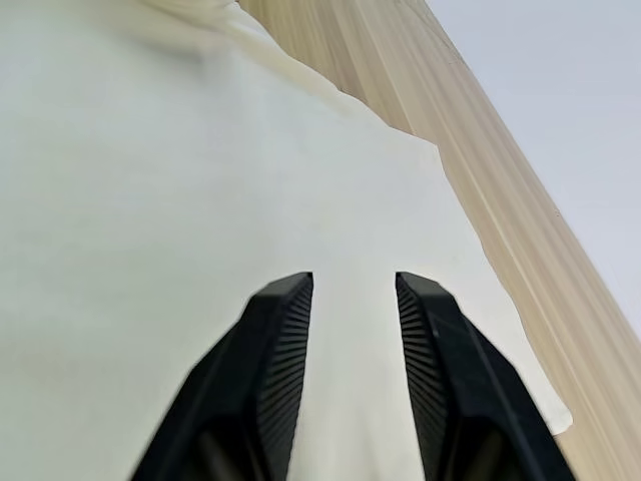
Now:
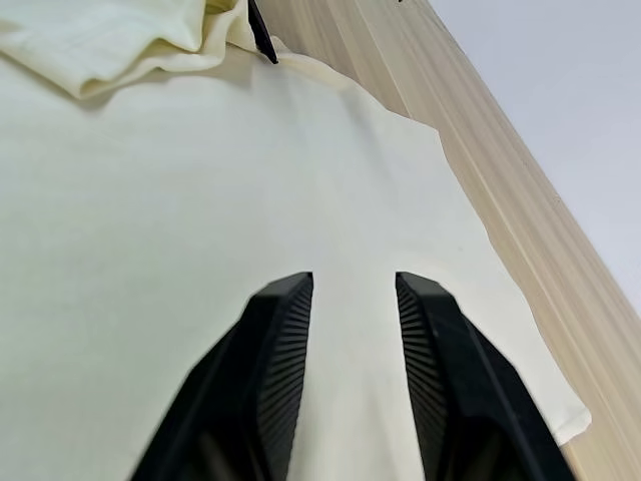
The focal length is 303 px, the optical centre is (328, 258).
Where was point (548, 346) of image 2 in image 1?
[534, 351]
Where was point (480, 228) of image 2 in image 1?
[474, 239]
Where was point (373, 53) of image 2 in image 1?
[378, 72]
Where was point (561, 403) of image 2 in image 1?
[543, 405]
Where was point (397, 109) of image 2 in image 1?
[399, 125]
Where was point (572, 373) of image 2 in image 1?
[558, 378]
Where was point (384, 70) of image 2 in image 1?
[388, 88]
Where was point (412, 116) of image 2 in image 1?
[413, 132]
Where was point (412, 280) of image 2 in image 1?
on the gripper
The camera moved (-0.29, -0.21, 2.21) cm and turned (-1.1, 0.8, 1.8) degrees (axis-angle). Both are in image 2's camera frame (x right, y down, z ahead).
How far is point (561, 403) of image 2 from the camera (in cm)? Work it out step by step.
Same point in image 1: (543, 405)
Lens distortion: small
With the camera's turn undone = (543, 405) rotated by (1.1, -0.8, -1.8) degrees = (539, 390)
Disparity in x = 539 - 561 = -22 px
Pixels from centre = 539 - 328 = 211 px
Depth = (focal length * move right - pixels from centre * move ahead) / disparity = (303 * (-0.29) - 211 * 2.21) / (-22) = (-87.87 - 466.31) / (-22) = -554.18 / (-22) = 25.2 cm
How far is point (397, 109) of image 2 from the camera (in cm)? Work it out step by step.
Same point in image 1: (399, 125)
Lens distortion: small
With the camera's turn undone = (399, 125) rotated by (1.1, -0.8, -1.8) degrees = (391, 116)
Disparity in y = 116 - 109 = 7 px, too small to triangulate
Depth: about 37.2 cm
